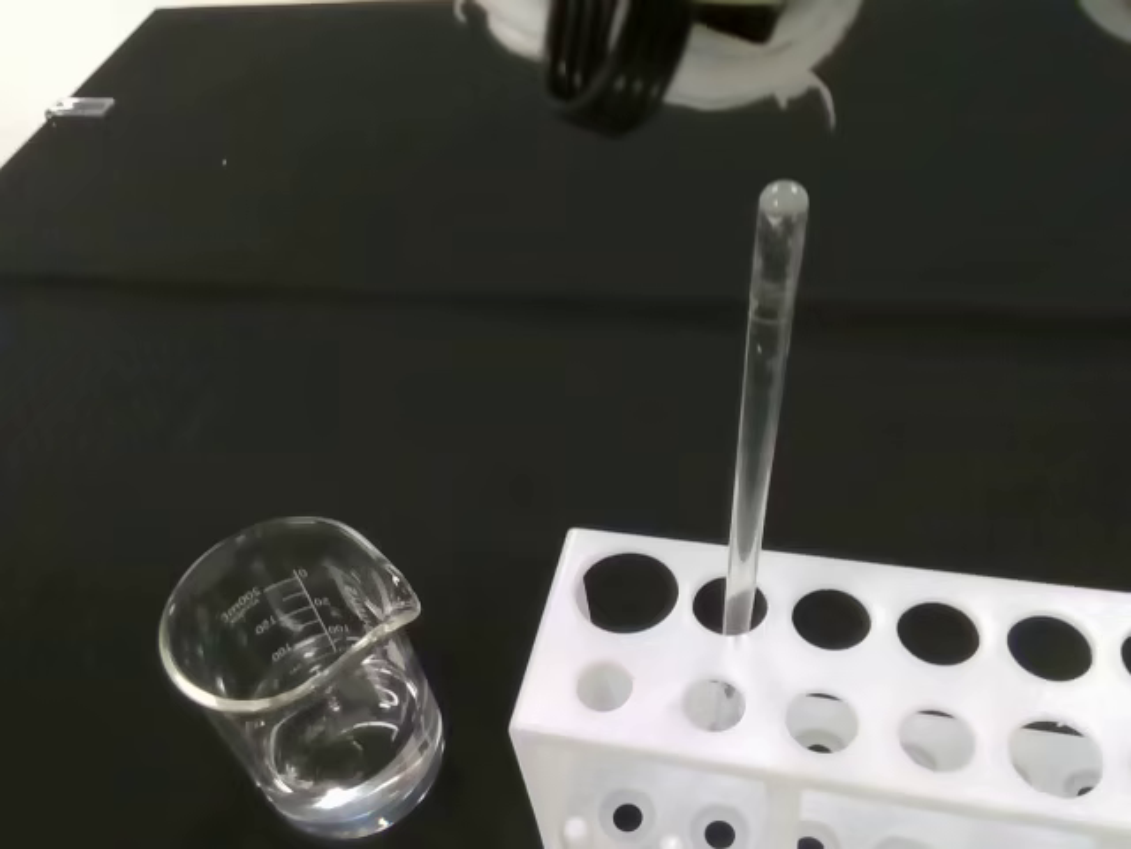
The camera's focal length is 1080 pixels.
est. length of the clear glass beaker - 0.11m
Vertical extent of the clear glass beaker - 0.10m
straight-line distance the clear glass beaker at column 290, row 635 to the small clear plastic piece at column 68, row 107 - 0.56m
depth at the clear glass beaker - 0.38m
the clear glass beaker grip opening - 0.07m
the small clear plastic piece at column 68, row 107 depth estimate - 0.77m
